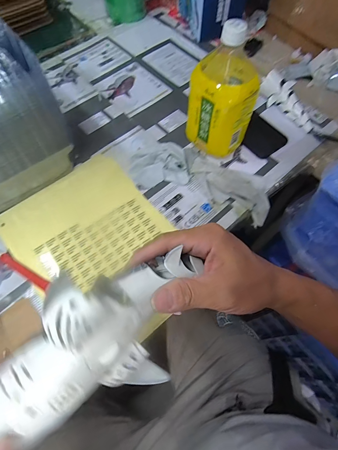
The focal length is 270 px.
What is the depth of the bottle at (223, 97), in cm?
43.0
